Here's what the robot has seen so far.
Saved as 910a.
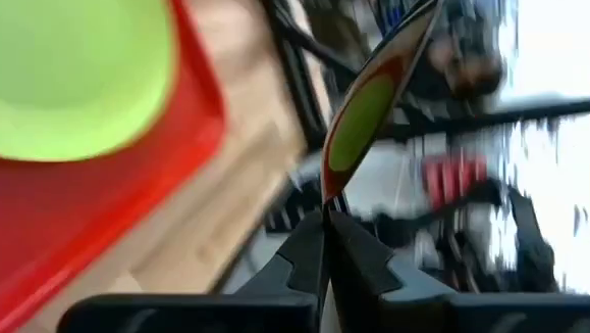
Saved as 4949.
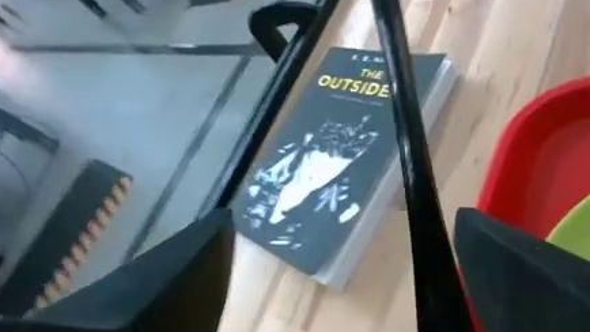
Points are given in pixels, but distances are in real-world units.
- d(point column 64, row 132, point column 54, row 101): 0.490m
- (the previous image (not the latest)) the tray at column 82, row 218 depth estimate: 0.269m
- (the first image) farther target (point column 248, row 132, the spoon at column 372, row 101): point column 248, row 132
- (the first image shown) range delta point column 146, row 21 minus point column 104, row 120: 0.056m
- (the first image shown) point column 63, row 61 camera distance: 0.262m
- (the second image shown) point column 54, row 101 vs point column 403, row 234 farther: point column 54, row 101
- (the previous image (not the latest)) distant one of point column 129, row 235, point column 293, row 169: point column 293, row 169
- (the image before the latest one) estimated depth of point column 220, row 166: 0.434m
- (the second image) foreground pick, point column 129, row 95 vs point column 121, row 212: point column 121, row 212
